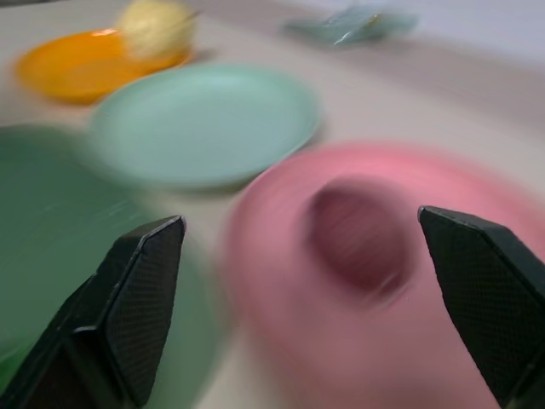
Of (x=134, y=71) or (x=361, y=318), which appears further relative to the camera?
(x=134, y=71)

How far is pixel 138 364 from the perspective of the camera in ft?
0.219

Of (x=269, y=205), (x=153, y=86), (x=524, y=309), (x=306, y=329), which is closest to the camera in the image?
(x=524, y=309)

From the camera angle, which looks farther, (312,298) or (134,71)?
(134,71)

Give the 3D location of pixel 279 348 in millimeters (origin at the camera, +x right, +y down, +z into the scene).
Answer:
(6, 70, 162)

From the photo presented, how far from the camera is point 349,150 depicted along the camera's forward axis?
0.258 m

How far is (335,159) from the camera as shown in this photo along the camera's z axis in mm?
253

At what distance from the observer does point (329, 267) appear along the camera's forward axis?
0.189m

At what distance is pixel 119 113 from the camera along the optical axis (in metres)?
0.319

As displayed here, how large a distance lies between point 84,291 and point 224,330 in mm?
115

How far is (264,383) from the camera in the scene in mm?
151

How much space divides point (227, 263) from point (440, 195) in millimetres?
152

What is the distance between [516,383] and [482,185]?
0.193m

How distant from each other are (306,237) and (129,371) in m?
0.150

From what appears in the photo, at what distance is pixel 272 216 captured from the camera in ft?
0.704

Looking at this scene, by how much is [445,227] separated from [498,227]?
14 mm

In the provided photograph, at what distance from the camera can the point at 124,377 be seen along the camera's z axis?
0.202 ft

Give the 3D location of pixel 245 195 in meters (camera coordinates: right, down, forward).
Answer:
(-0.015, -0.006, 0.225)

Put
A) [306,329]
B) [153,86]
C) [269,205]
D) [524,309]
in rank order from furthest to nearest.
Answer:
[153,86] > [269,205] > [306,329] > [524,309]

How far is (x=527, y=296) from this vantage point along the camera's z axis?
6.1cm

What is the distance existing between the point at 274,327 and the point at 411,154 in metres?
0.168

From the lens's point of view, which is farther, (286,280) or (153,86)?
(153,86)

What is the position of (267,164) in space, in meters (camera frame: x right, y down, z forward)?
(0.000, -0.029, 0.248)
